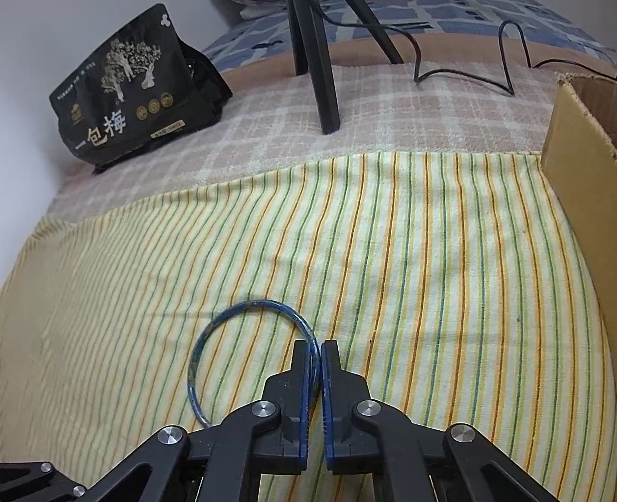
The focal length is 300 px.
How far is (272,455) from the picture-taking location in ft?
0.208

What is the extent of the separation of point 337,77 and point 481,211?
8.18 inches

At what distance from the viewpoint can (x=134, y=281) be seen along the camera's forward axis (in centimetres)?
18.8

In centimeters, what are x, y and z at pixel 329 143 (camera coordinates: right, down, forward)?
(1.4, -7.6, 20.4)

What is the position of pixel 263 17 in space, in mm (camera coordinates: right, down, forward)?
(-143, -736, 733)

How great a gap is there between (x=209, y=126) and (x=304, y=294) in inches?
9.26

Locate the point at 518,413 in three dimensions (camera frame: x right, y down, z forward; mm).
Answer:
(80, 61, 82)

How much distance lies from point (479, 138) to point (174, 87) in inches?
10.97

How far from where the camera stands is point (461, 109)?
0.618 feet

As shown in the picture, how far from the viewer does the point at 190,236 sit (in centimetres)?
19.3

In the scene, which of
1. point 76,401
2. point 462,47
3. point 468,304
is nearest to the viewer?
point 468,304

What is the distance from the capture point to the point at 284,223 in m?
0.169

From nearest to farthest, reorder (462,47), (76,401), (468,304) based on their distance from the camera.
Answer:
(468,304)
(76,401)
(462,47)

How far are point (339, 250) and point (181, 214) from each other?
0.129 metres

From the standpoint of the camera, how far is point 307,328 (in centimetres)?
13.1

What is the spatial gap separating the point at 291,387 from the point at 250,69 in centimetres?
41.0

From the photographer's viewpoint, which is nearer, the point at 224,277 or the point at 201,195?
the point at 224,277

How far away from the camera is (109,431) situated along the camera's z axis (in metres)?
0.129

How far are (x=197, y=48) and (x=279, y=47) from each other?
19.02 inches

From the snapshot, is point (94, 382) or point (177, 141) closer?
point (94, 382)

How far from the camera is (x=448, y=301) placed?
11.8cm

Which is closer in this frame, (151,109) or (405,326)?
(405,326)

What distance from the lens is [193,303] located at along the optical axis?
0.160 m
